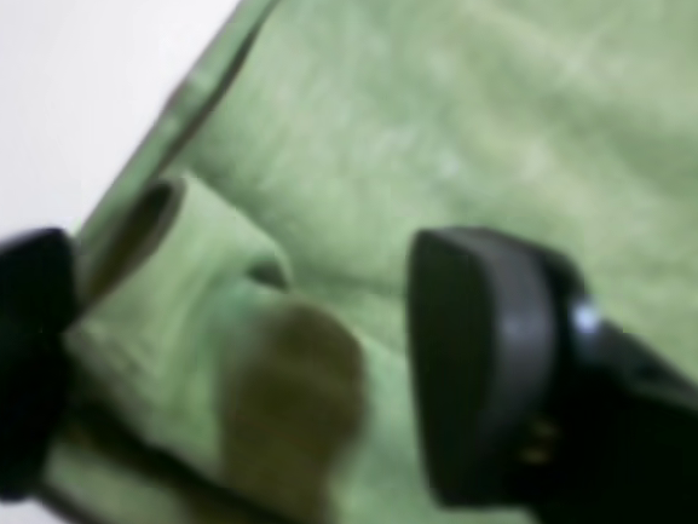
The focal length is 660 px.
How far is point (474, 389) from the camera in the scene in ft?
0.270

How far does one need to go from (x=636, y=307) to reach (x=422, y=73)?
8.1 centimetres

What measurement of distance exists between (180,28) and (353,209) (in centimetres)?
5.6

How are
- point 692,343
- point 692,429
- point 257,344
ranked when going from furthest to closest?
point 692,343 > point 257,344 > point 692,429

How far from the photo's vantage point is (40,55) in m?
0.135

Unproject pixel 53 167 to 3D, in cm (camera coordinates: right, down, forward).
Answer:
(-6.3, -2.0, 13.4)

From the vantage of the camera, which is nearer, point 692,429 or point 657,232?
point 692,429

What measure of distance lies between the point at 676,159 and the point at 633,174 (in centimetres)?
1.4

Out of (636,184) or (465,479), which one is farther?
(636,184)

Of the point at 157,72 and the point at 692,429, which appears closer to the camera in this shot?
the point at 692,429

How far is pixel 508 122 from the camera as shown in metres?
0.169

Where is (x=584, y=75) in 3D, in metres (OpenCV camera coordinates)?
(0.057, -0.046, 0.177)

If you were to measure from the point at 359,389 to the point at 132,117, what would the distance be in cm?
7.8

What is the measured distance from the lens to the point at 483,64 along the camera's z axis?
168mm

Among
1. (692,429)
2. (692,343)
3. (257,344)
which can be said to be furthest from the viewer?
(692,343)

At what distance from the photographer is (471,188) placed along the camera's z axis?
16.5 cm

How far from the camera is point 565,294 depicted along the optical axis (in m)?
0.081

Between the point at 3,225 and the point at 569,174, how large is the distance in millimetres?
134

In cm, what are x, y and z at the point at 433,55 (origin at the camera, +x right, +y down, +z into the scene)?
(1.9, -4.9, 16.4)

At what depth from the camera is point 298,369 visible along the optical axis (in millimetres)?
141

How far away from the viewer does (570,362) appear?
79mm

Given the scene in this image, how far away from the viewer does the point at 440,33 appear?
6.51 inches
